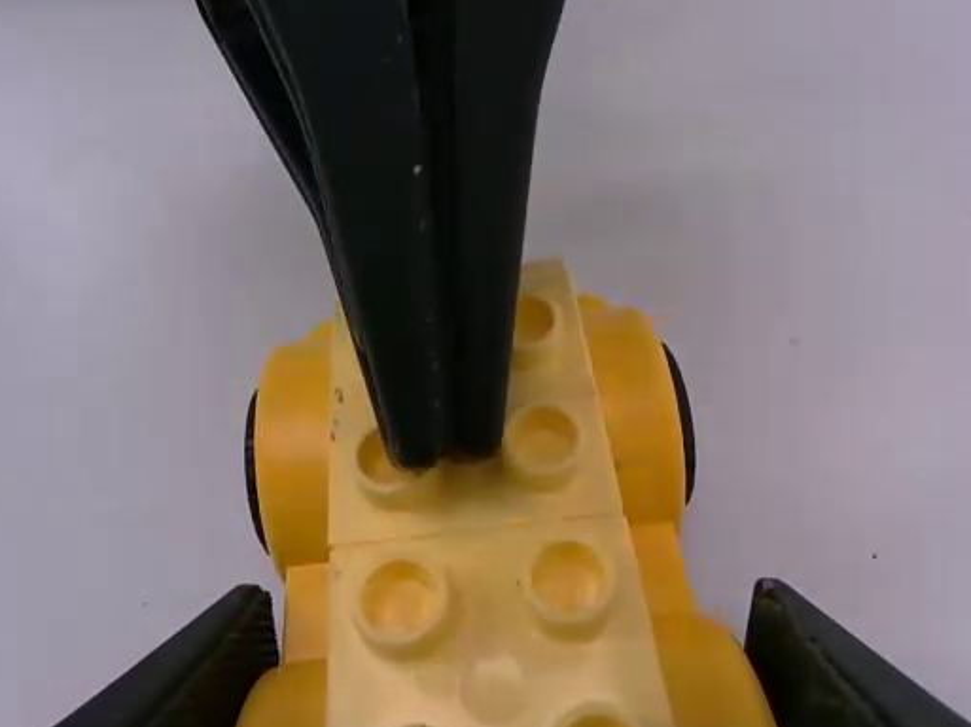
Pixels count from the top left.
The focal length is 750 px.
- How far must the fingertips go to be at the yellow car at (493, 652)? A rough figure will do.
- About 0.02 m straight-line.
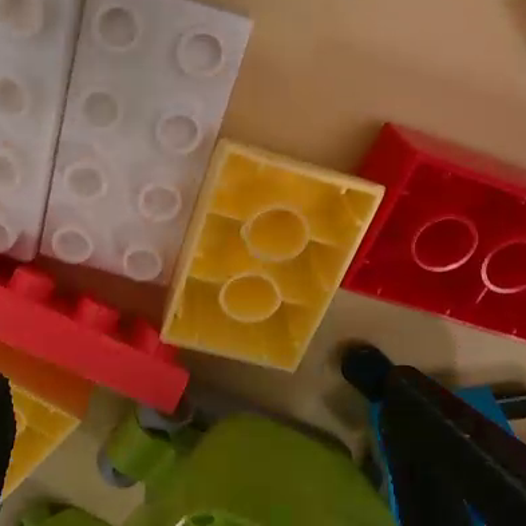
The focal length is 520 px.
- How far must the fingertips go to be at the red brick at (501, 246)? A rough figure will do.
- About 0.07 m straight-line.
